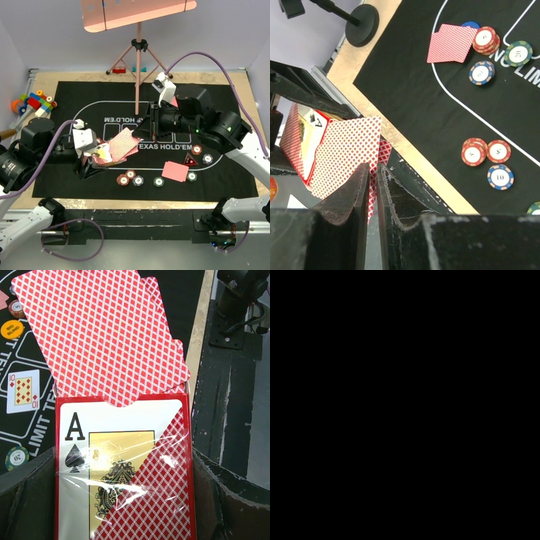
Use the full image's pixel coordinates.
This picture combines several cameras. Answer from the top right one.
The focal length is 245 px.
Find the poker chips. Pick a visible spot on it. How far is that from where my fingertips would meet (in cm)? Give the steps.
Where the fingertips would meet: at (370, 181), depth ≈ 14.8 cm
Poker chips: at (498, 151), depth ≈ 41.9 cm
Forward = object depth - fingertip depth = 41.9 - 14.8 = 27.1 cm
Right of the fingertips ≈ 21.7 cm
Down from the fingertips ≈ -0.4 cm
Straight-line distance = √(forward² + right² + down²) = √(27.1² + 21.7² + (-0.4)²) = 34.7 cm
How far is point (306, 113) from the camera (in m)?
0.238
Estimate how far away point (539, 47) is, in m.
0.391
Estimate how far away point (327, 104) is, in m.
0.228
